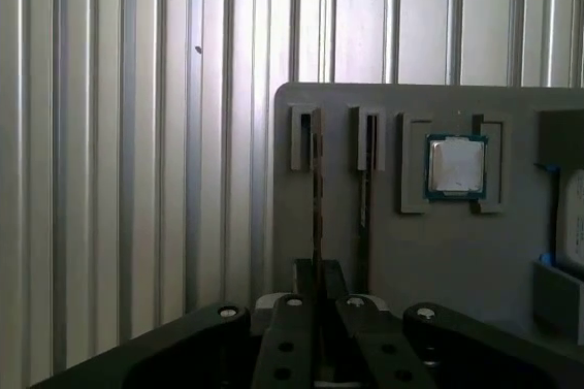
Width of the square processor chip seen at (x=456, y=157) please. 3.4 cm
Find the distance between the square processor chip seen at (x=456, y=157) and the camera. 23.2 cm
